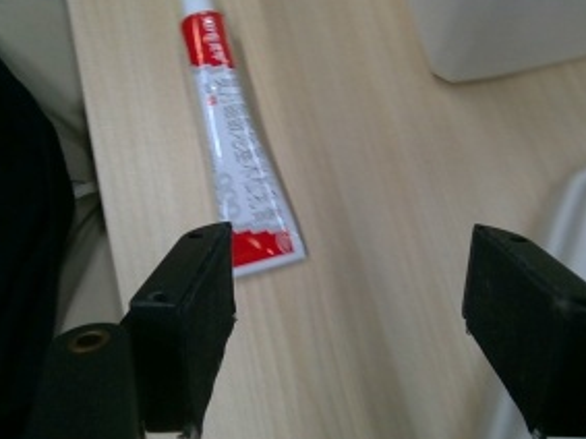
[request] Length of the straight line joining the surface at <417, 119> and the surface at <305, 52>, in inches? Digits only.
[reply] 2.5
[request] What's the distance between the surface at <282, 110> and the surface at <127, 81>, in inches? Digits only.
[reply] 3.0
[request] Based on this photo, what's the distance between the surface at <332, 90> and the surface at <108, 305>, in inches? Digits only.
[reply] 7.6
